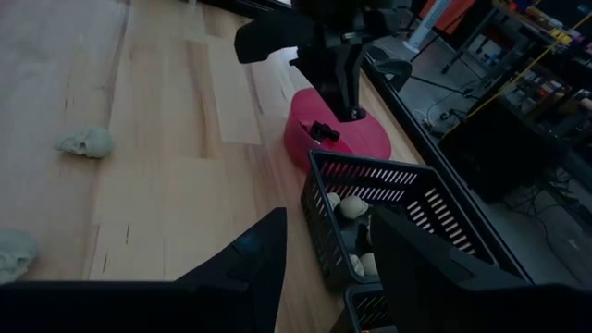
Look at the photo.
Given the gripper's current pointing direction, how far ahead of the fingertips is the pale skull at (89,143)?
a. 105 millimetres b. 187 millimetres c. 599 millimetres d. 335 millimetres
a
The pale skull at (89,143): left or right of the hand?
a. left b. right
a
